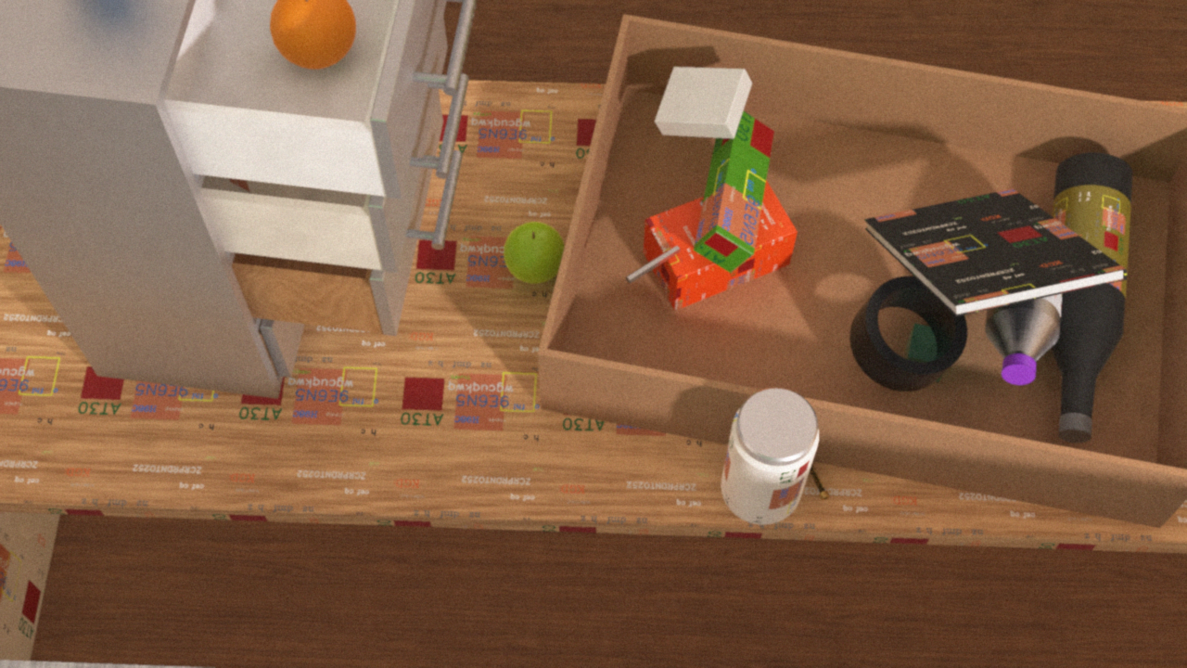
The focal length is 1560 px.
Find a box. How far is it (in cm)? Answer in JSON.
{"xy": [734, 195], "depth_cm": 151.2}
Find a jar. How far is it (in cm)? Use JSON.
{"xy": [769, 456], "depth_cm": 134.5}
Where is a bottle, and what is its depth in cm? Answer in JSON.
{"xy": [1098, 310], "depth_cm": 149.7}
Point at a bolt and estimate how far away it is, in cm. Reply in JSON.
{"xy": [819, 484], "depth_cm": 149.0}
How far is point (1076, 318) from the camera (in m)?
1.499
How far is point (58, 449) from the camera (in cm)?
151.3
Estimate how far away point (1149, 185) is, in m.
1.652
